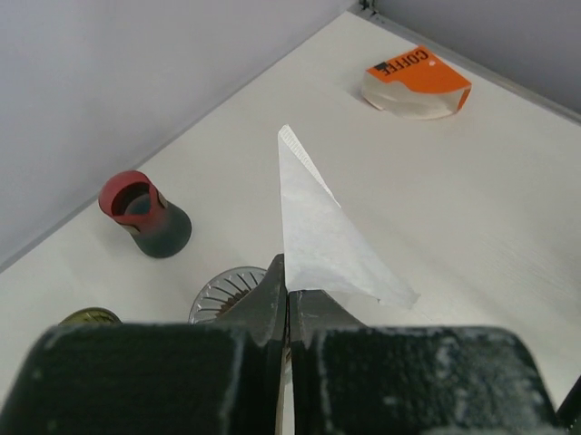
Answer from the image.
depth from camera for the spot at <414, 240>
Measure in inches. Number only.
21
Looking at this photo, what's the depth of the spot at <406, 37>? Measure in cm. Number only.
75
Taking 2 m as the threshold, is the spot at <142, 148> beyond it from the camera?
nope
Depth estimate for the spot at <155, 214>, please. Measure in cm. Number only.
48
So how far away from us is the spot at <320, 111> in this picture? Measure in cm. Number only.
66
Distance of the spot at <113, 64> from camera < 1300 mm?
yep
